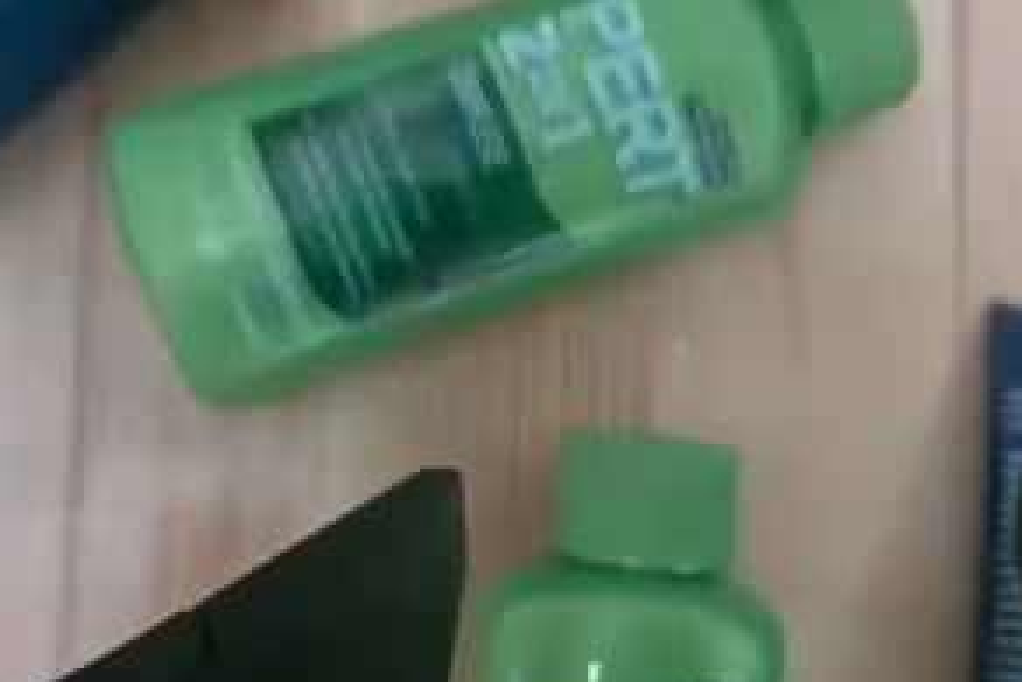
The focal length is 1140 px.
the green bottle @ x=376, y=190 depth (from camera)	5.1 inches.
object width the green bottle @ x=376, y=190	1.3 inches.
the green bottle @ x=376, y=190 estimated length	3.9 inches.
